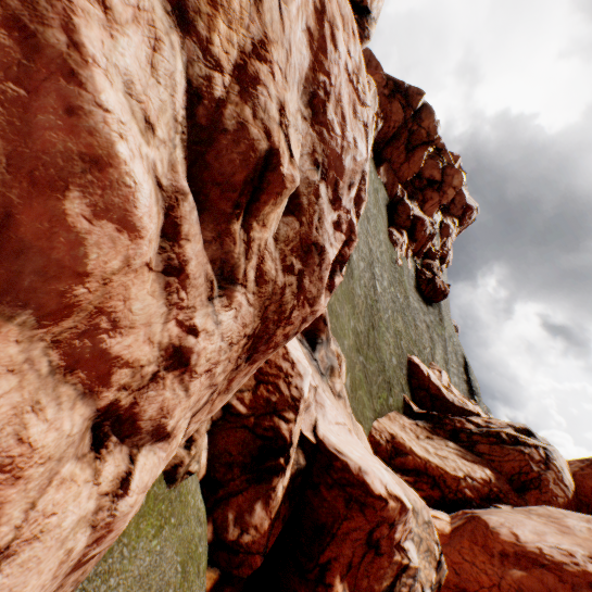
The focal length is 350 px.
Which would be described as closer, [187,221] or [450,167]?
[187,221]

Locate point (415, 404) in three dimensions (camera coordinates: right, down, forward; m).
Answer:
(13.43, 12.21, 40.13)

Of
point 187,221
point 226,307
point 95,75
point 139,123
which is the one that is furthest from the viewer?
point 226,307

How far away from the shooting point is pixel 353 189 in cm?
443

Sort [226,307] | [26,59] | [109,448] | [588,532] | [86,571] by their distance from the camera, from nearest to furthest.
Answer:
[26,59] < [109,448] < [226,307] < [86,571] < [588,532]

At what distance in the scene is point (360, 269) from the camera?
36.5 m

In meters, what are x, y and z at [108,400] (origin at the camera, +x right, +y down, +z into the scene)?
(-1.31, 0.72, 2.39)

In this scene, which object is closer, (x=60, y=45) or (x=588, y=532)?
(x=60, y=45)

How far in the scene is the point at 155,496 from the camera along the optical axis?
527 cm

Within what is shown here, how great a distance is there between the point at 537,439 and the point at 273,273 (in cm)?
3851

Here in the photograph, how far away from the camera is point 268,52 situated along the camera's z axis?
2706 millimetres

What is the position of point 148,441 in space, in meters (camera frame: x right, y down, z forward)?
(-1.27, 1.25, 2.97)

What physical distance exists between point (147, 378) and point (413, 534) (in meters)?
12.6

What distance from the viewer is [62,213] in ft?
5.56

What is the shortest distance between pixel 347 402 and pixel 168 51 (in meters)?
15.2

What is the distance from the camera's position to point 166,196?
2279 mm

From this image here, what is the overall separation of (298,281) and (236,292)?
3.01ft

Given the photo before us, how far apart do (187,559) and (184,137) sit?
6.84m

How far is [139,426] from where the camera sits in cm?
280

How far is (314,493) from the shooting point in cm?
907

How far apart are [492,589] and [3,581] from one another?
20010mm

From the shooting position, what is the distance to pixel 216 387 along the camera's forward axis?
12.1ft

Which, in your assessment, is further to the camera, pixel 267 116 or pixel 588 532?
pixel 588 532
